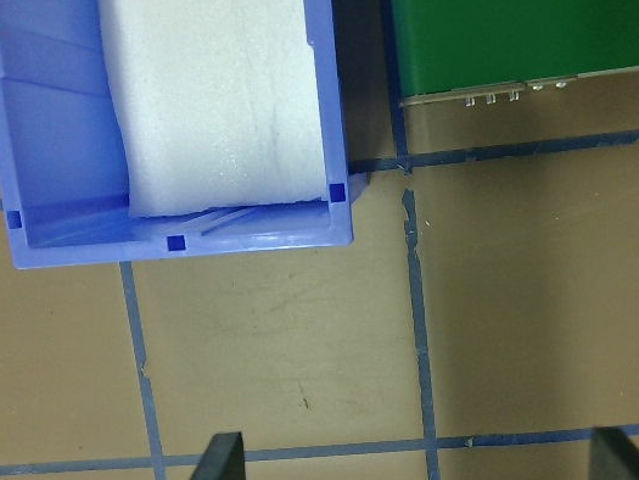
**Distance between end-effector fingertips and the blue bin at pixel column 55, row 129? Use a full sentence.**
The distance from the fingertips to the blue bin is 31.7 centimeters.

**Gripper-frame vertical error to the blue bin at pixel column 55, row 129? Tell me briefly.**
It's 10.5 centimeters up in the gripper's frame.

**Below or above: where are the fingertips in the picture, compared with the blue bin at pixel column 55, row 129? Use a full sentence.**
The fingertips appear below the blue bin at pixel column 55, row 129 in the picture.

